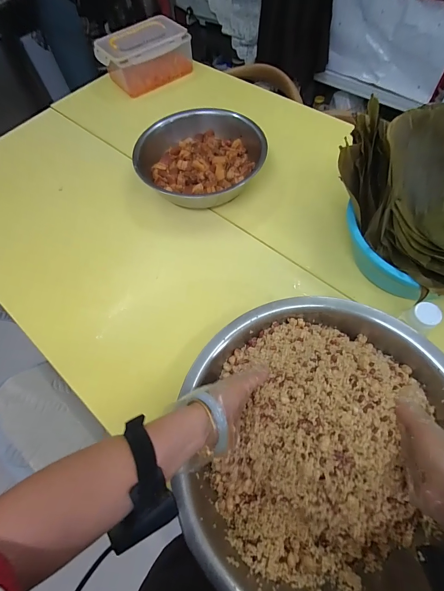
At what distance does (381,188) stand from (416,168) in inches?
3.50

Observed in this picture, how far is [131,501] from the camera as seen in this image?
10.80 inches

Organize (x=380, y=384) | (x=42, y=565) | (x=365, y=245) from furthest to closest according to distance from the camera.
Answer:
1. (x=365, y=245)
2. (x=380, y=384)
3. (x=42, y=565)

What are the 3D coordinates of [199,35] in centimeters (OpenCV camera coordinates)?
(-14.6, -167.5, 189.8)

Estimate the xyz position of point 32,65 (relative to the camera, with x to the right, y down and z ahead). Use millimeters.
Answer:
(-1110, -1348, 1726)

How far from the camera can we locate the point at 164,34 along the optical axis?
997 mm

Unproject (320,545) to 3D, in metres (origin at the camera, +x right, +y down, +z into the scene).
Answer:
(0.136, 0.345, 0.405)

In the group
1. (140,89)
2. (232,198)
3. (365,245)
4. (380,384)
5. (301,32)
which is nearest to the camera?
(380,384)

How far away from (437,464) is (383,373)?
4.88 inches

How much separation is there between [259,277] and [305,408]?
33.5cm

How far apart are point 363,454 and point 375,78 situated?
1670 mm

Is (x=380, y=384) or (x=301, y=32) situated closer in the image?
(x=380, y=384)

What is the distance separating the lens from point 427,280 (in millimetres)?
483

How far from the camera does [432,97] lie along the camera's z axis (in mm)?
1295

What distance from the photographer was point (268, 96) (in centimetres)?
99.4

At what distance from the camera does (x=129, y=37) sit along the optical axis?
0.973 metres

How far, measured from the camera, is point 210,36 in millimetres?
1876

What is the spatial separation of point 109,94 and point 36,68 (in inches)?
44.88

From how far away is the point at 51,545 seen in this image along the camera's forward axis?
22.9cm

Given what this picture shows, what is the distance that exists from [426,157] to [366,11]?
1.225m

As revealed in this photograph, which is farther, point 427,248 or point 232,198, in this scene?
point 232,198

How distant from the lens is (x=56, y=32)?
1.394 meters
